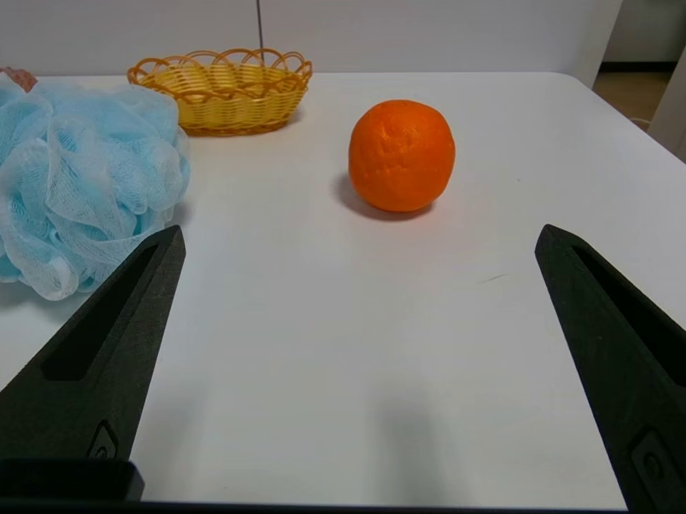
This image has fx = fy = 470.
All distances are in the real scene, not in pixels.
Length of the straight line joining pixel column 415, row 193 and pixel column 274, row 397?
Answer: 16.9 cm
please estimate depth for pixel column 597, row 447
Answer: 19.8 cm
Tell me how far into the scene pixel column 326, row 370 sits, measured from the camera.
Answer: 23.0 cm
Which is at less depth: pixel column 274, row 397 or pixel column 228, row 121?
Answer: pixel column 274, row 397
